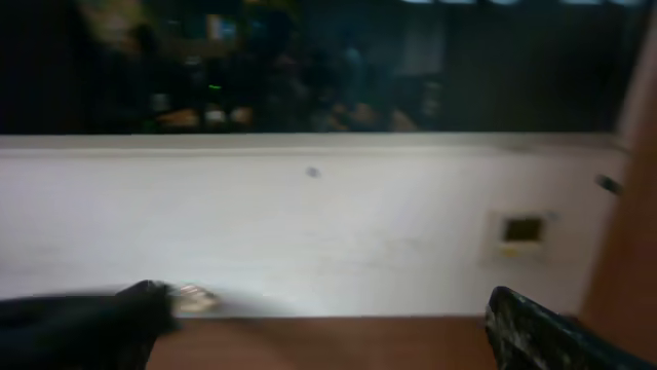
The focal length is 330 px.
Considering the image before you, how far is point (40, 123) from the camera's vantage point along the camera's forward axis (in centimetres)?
62.0

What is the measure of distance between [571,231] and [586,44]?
349 millimetres

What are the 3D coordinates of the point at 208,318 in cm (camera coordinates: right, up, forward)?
(-25.4, -29.2, 72.0)

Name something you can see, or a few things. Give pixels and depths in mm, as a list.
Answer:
- white wall (329, 215): 638 mm
- blurred metal-tipped plug (195, 300): 703 mm

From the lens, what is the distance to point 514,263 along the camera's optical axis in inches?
26.82

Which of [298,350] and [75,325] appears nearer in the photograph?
[75,325]

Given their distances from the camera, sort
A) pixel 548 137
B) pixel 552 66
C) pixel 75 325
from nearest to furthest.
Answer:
1. pixel 75 325
2. pixel 552 66
3. pixel 548 137

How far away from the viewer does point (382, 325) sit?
27.74 inches

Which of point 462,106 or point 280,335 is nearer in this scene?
point 462,106

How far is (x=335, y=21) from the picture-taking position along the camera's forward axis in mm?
563

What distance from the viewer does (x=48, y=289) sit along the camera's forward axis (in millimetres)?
689

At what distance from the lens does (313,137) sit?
62.1 cm

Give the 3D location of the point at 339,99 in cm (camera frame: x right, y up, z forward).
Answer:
(2.4, 15.3, 60.8)

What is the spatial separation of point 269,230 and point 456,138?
396 millimetres

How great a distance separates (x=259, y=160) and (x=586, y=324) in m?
0.769

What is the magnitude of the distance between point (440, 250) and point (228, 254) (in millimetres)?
426

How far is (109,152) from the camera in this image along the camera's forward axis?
0.590 meters

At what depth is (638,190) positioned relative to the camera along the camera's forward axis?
0.598 meters
